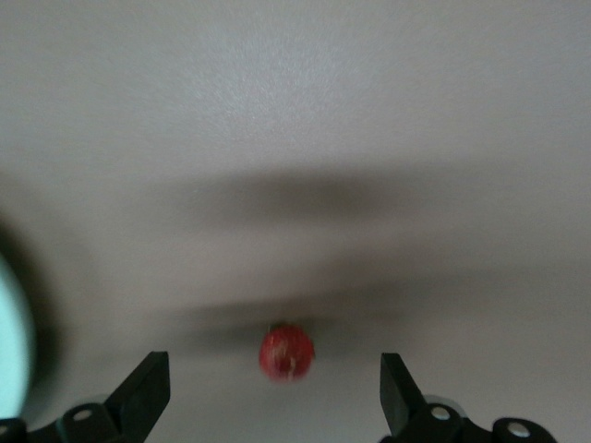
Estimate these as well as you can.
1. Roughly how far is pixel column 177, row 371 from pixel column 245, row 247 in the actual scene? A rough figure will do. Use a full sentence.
In the real scene, pixel column 177, row 371 and pixel column 245, row 247 are separated by 89 mm, point to point.
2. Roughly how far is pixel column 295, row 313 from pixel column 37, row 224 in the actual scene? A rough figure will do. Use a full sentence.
In the real scene, pixel column 295, row 313 and pixel column 37, row 224 are separated by 150 mm, point to point.
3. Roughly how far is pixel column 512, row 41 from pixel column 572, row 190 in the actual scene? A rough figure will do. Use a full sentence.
In the real scene, pixel column 512, row 41 and pixel column 572, row 190 are separated by 84 mm, point to point.
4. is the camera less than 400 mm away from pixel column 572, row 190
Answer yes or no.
yes
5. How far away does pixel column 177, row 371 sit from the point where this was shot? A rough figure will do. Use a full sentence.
Pixel column 177, row 371 sits 213 mm from the camera.
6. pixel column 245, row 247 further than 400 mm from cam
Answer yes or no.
no
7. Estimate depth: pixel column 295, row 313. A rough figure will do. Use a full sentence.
The distance from the camera to pixel column 295, row 313 is 205 mm.
